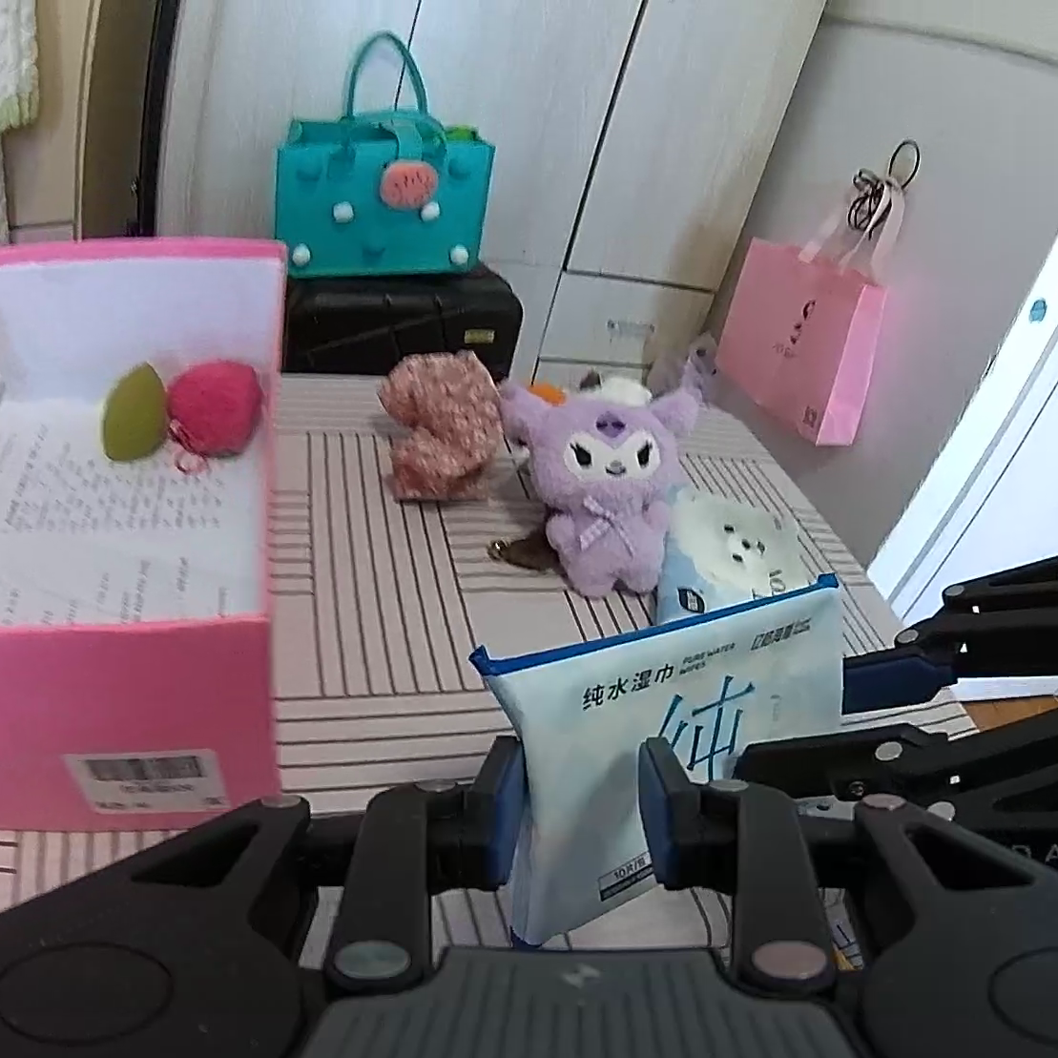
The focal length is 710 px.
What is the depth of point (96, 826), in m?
0.20
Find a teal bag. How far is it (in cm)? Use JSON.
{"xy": [373, 191], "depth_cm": 80.3}
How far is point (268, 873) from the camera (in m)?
0.07
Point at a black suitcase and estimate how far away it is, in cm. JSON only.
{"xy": [352, 324], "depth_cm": 89.0}
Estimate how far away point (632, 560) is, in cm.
35.9
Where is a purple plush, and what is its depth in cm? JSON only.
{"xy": [601, 463], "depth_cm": 35.0}
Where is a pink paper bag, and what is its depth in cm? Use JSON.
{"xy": [802, 321], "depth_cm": 102.7}
